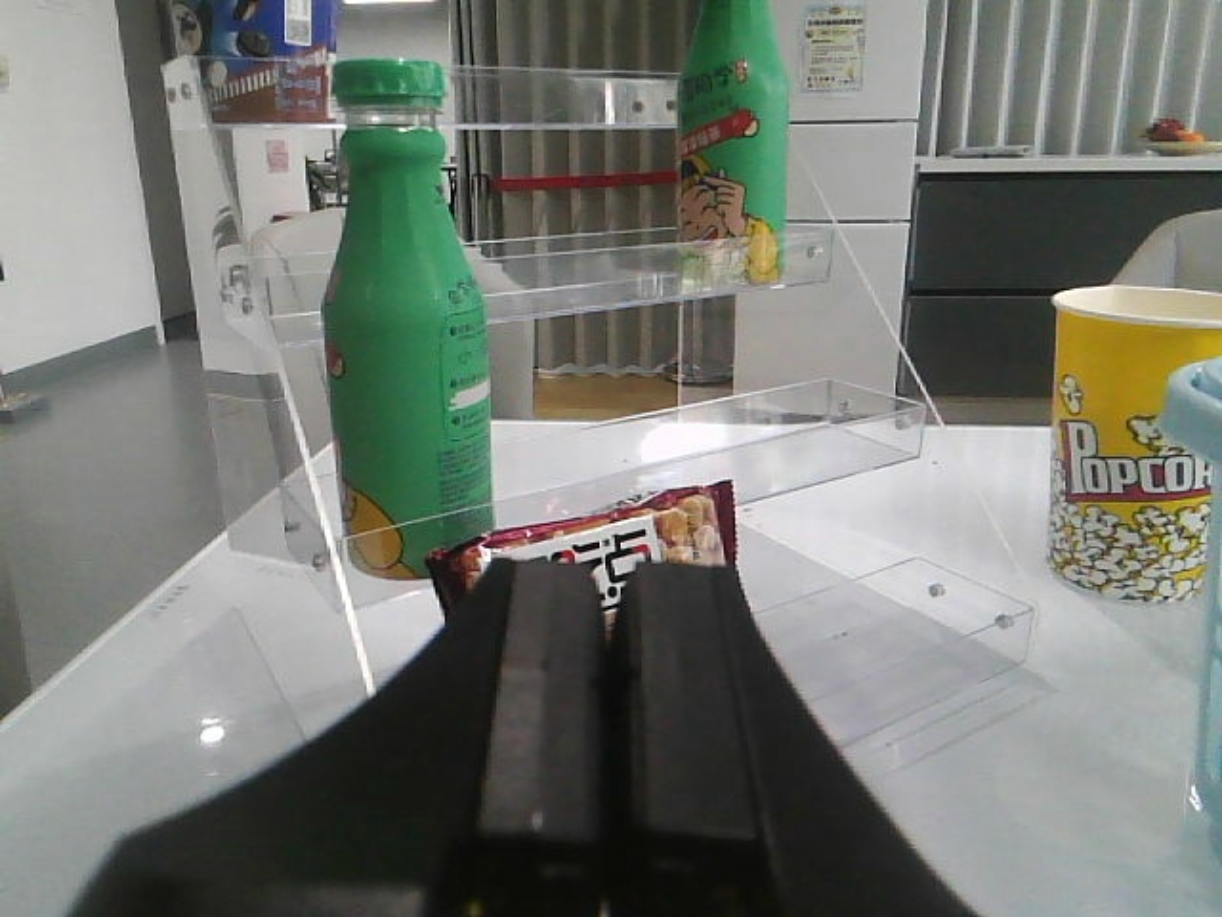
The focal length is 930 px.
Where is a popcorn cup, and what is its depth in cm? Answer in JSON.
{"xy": [1131, 491], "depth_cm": 55.2}
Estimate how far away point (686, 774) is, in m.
0.07
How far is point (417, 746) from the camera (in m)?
0.07
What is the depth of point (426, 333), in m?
0.36
